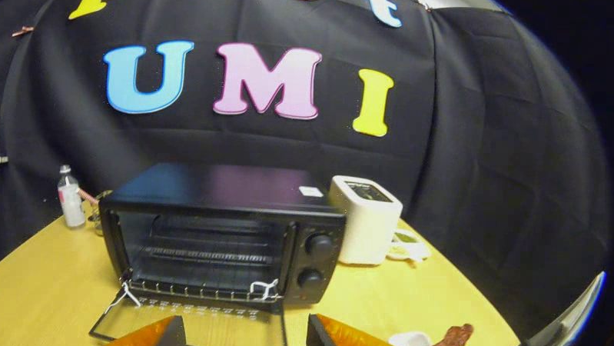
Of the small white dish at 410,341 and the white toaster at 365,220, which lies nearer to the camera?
The small white dish.
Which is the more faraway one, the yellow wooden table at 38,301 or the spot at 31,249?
The spot at 31,249.
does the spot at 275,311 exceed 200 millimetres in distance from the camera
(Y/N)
Y.
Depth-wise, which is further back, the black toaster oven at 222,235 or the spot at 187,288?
The black toaster oven at 222,235.
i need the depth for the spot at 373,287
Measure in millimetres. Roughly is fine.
423 millimetres.
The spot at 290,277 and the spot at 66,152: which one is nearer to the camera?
The spot at 290,277.
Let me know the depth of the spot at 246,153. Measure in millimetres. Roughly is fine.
857 millimetres.
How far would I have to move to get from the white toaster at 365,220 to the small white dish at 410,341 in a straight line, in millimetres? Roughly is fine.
284 millimetres.
